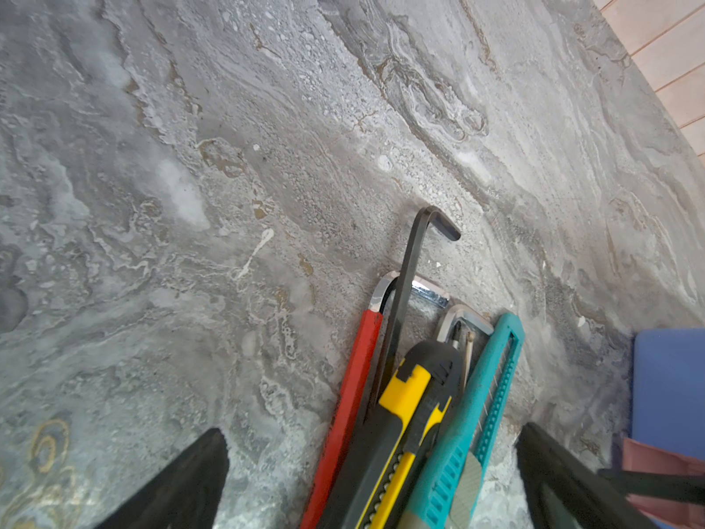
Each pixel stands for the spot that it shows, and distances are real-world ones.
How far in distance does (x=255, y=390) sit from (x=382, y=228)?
0.108 m

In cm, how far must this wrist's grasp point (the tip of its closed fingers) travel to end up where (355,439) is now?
4.8

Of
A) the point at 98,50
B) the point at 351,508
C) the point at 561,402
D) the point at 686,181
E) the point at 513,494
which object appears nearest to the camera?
the point at 351,508

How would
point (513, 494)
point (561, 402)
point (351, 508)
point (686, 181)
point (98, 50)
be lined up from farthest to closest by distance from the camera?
point (686, 181) > point (561, 402) > point (513, 494) > point (98, 50) > point (351, 508)

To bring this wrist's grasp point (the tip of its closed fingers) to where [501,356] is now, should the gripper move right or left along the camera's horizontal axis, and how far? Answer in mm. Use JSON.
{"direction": "right", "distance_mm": 92}

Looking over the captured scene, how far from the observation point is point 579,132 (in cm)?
29.6

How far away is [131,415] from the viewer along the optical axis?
0.124m

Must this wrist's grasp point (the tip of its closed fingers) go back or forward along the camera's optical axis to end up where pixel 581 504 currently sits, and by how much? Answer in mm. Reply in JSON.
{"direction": "back", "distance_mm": 32}

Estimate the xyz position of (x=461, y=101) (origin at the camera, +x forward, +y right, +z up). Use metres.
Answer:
(0.231, 0.086, 0.120)

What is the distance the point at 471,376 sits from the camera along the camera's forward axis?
0.583 ft

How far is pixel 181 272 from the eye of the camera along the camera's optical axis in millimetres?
139

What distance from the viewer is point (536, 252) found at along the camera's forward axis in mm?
238

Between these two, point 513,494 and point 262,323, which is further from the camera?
point 513,494

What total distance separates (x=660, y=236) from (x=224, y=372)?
1.572ft

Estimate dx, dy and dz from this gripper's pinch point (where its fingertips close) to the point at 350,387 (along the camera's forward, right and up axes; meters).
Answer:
(0.059, -0.007, -0.006)

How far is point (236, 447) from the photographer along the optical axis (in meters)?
0.136

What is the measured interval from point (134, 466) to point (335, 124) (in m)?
0.182

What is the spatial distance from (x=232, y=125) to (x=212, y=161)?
2.2 centimetres

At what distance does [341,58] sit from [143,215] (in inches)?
5.66

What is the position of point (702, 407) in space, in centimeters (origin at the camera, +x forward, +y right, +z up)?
(21.0, 27.3, -10.4)

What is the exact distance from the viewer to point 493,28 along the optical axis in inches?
10.36

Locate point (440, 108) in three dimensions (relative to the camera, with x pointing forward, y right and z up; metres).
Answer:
(0.221, 0.066, 0.109)

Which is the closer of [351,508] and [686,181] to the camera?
[351,508]

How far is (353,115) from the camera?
189mm

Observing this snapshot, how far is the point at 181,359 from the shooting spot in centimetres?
13.4

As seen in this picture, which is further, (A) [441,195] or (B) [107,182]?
(A) [441,195]

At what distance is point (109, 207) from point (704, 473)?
1.300 ft
